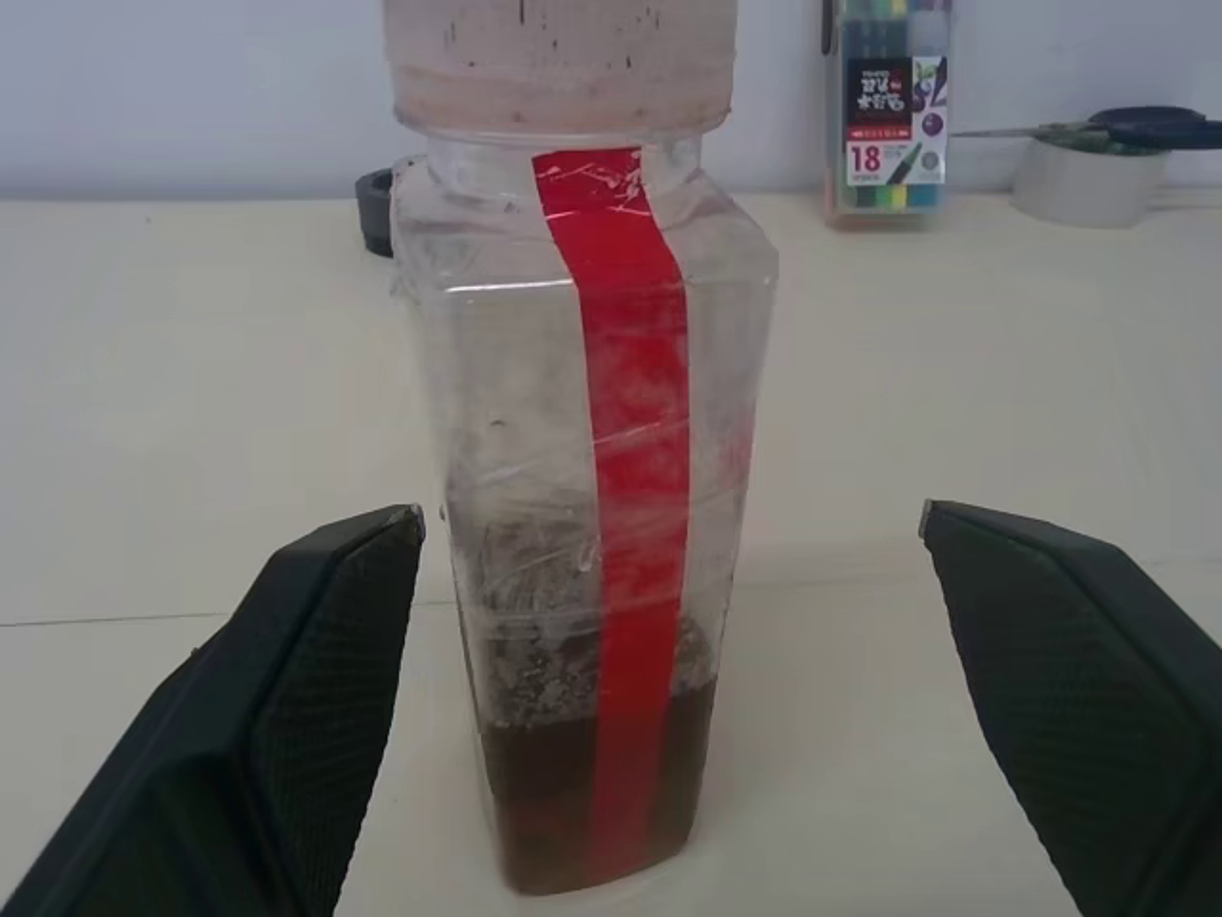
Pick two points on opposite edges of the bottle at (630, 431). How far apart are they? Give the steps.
Physical size ≈ 4.1 cm
Edge pixels: (437, 450), (754, 419)
Apparent size = √((754 − 437)² + (450 − 419)²) = 319 px
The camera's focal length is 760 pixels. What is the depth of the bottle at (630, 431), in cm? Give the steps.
Depth = focal length × physical size ÷ apparent size = 760 × 4.1 ÷ 319 = 9.8 cm
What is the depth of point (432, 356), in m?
0.086
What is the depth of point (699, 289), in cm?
8.4
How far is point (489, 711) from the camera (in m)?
0.120
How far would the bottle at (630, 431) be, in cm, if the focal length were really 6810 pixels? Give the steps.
Depth = focal length × physical size ÷ apparent size = 6810 × 4.1 ÷ 319 = 87.5 cm
